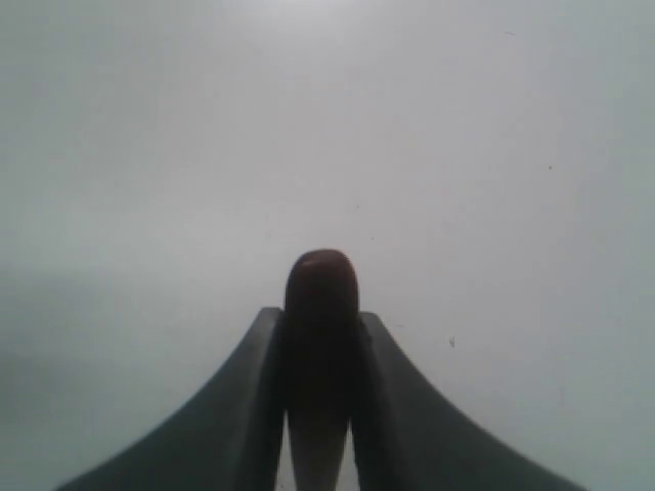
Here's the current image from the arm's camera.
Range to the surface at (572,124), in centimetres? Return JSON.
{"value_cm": 41.8}

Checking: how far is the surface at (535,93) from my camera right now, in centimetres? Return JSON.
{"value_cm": 42.8}

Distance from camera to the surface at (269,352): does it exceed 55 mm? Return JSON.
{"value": true}

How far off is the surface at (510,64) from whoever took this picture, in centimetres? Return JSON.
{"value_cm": 43.8}

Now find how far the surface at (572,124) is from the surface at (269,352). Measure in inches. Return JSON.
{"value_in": 15.7}

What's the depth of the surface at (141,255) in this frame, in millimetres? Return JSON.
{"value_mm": 323}

